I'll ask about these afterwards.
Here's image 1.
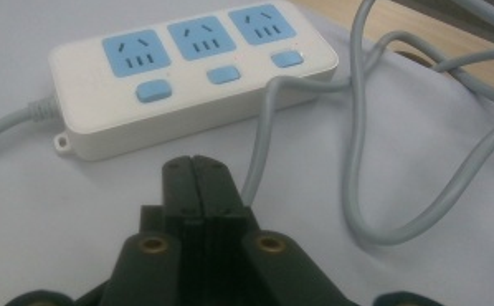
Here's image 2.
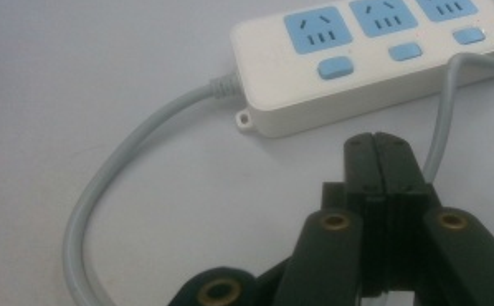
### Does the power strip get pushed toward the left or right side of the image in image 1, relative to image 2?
Left

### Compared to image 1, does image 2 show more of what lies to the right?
No

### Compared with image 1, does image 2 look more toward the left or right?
Left

